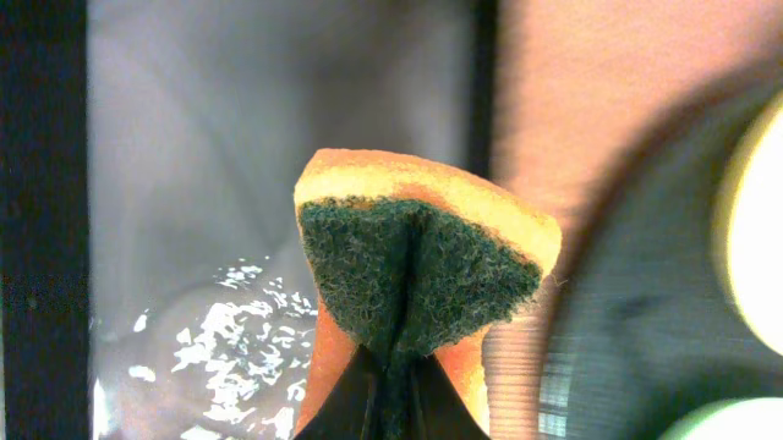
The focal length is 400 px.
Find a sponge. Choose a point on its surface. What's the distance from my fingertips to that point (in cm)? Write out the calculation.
Where the fingertips would meet: pixel (391, 361), depth ≈ 9.5 cm
Sponge: pixel (431, 251), depth ≈ 7.5 cm
Ahead = object depth − fingertip depth = 7.5 − 9.5 = -2.0 cm
Right of the fingertips ≈ 0.8 cm
Down from the fingertips ≈ -2.8 cm
Distance = √(ahead² + right² + down²) = √((-2.0)² + 0.8² + (-2.8)²) = 3.5 cm
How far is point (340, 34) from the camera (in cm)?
19.7
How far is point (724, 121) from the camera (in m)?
0.225
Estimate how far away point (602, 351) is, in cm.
23.0
